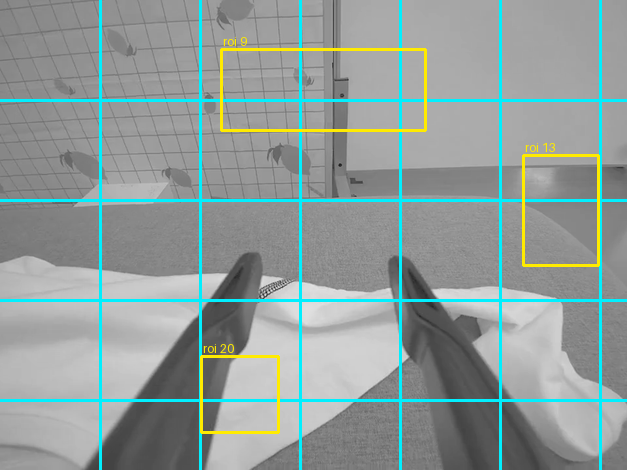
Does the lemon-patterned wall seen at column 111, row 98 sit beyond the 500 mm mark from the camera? Yes
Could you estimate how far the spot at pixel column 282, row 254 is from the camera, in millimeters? Around 318 mm
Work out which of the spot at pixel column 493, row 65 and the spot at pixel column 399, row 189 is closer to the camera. The spot at pixel column 493, row 65
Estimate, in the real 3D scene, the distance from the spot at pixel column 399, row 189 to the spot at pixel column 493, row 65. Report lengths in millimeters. Around 435 mm
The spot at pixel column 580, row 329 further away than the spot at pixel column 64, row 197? No
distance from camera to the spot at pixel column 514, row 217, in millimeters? Around 395 mm
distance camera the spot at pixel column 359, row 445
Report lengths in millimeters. Around 183 mm
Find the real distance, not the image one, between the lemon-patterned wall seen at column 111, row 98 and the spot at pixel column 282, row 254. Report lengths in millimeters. Around 744 mm
